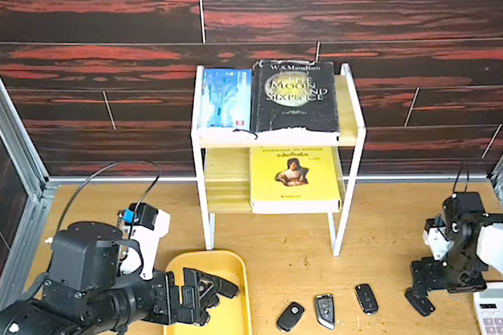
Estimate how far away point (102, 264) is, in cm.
50.2
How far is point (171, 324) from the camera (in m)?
0.580
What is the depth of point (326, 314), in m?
0.981
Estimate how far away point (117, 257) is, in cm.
51.6
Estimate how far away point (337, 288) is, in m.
1.036
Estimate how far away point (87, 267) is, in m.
0.485
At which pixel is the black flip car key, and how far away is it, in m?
(289, 317), 0.981 m
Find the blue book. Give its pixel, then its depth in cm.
(230, 109), 86.4 cm
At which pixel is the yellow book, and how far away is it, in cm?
(285, 178), 96.7 cm
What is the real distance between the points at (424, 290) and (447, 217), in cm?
14.8
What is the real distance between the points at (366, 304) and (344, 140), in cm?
35.4
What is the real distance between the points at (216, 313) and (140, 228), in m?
0.446
